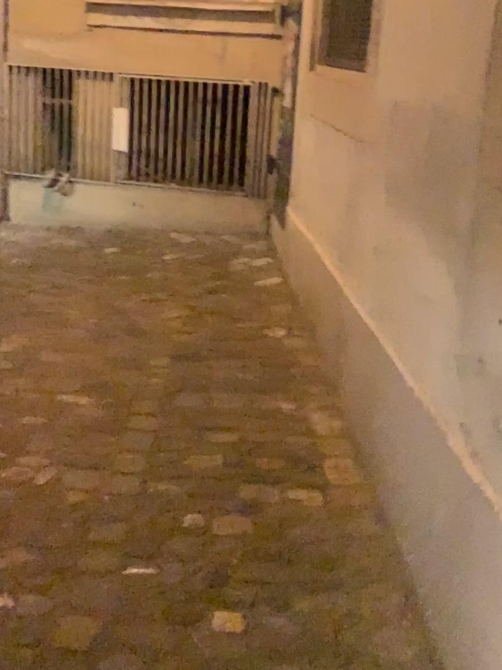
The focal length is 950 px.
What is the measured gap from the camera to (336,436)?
2.69m

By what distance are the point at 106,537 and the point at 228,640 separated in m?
0.43

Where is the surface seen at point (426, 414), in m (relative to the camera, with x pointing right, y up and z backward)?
(0.35, -0.16, -1.94)

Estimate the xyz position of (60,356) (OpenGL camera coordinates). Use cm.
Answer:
(-63, -7, -318)

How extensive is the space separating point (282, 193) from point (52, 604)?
3.06m

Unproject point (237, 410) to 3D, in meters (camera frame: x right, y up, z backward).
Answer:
(-0.04, -0.22, -2.84)

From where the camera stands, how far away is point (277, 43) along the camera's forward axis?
14.9 ft

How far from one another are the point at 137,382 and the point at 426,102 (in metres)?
1.39

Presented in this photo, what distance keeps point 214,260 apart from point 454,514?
2.78m

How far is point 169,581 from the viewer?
2.07m

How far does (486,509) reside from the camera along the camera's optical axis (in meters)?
1.55

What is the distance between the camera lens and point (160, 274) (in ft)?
13.6

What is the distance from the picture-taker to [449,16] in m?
1.85

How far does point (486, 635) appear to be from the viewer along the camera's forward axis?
1550mm

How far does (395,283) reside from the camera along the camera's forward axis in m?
2.21

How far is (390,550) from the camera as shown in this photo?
219 centimetres
